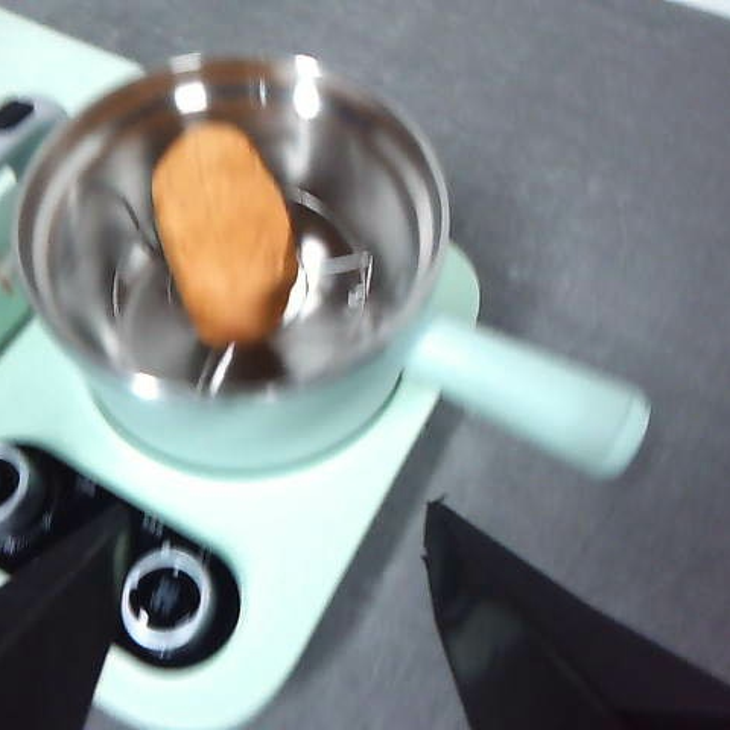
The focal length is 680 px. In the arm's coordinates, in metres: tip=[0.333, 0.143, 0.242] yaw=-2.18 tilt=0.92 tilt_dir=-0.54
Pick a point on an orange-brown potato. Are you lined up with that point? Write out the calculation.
Orange-brown potato: at (219, 228)
Where the gripper would land if lowered vertically: (309, 682)
Error right in the picture: about -0.027 m
Error up in the picture: about 0.131 m
Picture right, in the arm's axes = (cos(yaw), sin(yaw)) = (cos(-2.18), sin(-2.18)) = (-0.572, -0.820)
Picture up, in the arm's axes = (-sin(yaw), cos(yaw)) = (0.820, -0.572)
Move = error right * picture right + error up * picture up = -0.027 * (-0.572, -0.820) + 0.131 * (0.820, -0.572) = (0.123, -0.053) m
Target = tip + move = (0.333, 0.143) + (0.123, -0.053) = (0.456, 0.090) m
Length of the move = sqrt(0.123^2 + (-0.053)^2) = 0.134 m
Lined up (within 0.02 m)? 0.134 >= 0.02, so no
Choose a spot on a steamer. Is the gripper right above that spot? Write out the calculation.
Steamer: at (262, 414)
Where the gripper would land if lowered vertically: (309, 682)
Error right in the picture: about -0.012 m
Error up in the picture: about 0.064 m
Picture right, in the arm's axes = (cos(yaw), sin(yaw)) = (cos(-2.18), sin(-2.18)) = (-0.572, -0.820)
Picture up, in the arm's axes = (-sin(yaw), cos(yaw)) = (0.820, -0.572)
Move = error right * picture right + error up * picture up = -0.012 * (-0.572, -0.820) + 0.064 * (0.820, -0.572) = (0.059, -0.027) m
Target = tip + move = (0.333, 0.143) + (0.059, -0.027) = (0.392, 0.116) m
Length of the move = sqrt(0.059^2 + (-0.027)^2) = 0.065 m
Lined up (within 0.02 m)? 0.065 >= 0.02, so no
